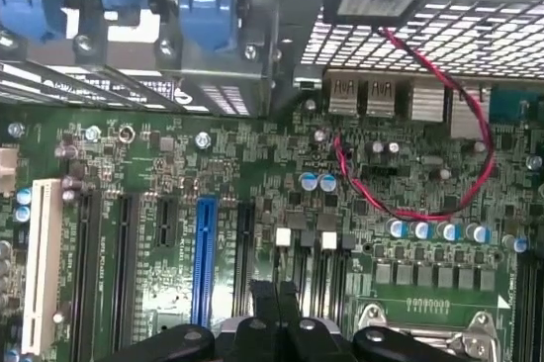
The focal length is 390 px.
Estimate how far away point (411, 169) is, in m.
0.200
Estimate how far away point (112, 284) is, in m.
0.202
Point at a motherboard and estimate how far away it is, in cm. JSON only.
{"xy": [183, 208], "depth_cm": 20.3}
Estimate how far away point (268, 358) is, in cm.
8.1
